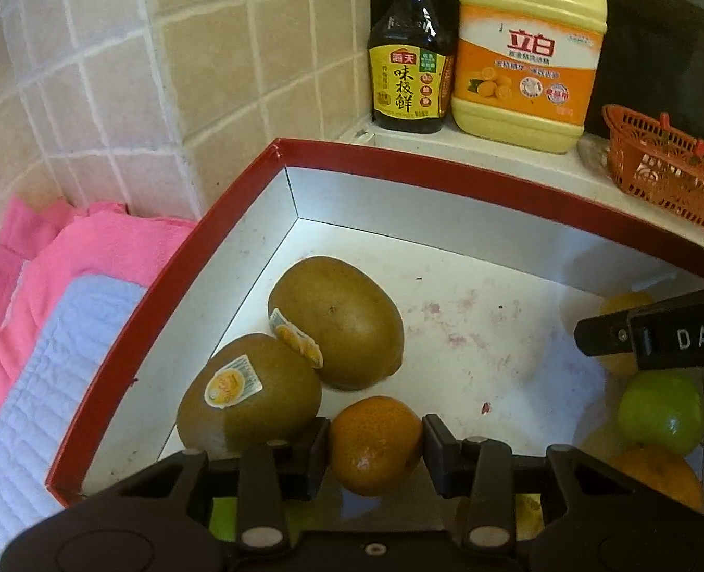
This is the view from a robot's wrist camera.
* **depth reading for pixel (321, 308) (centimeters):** 16.7
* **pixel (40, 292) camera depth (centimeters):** 23.5
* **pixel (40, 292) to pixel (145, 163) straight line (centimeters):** 14.1
